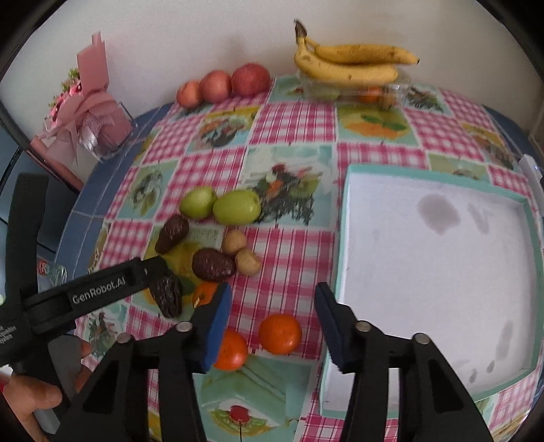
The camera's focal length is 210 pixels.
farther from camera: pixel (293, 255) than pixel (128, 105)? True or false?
False.
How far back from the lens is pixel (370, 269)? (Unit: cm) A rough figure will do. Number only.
17
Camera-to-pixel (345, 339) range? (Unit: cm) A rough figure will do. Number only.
7
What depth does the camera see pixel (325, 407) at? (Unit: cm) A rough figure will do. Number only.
13
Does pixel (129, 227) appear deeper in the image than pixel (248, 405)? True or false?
True.
